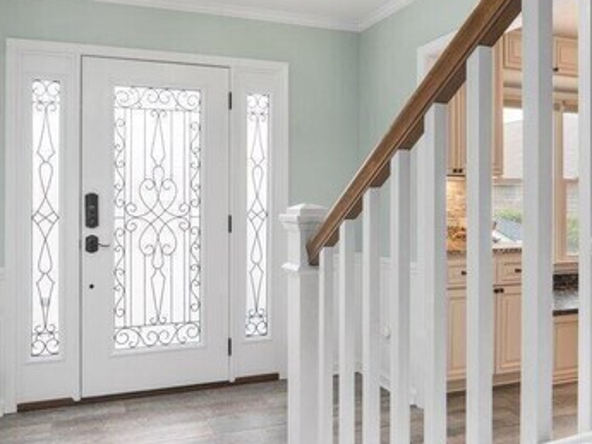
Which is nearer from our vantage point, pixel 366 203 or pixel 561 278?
pixel 366 203

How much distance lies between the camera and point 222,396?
3.46 meters

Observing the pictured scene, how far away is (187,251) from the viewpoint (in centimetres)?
353

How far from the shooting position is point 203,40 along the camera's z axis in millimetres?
3504

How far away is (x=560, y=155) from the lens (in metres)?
4.44

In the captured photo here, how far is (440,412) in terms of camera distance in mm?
1140

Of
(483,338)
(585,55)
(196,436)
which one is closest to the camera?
(483,338)

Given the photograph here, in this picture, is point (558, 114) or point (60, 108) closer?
point (60, 108)

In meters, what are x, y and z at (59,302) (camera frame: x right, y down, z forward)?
(-1.42, 0.48, 3.23)

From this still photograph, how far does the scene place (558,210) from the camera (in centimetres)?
444

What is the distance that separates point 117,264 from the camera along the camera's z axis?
132 inches

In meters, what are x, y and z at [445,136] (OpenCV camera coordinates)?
(0.28, -0.16, 1.07)

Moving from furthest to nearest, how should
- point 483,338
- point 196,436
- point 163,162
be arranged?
point 163,162 > point 196,436 > point 483,338

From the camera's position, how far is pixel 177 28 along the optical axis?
135 inches

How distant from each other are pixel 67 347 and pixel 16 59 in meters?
1.72

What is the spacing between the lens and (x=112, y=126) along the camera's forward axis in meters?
3.27

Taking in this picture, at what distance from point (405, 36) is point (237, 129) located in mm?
1227

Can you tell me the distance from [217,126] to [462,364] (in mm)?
2104

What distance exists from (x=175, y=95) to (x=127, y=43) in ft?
1.42

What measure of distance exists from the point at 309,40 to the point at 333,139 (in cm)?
72

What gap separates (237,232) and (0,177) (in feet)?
4.83

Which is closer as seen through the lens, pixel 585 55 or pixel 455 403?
pixel 585 55

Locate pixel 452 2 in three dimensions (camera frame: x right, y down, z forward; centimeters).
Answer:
(88, -125, 316)
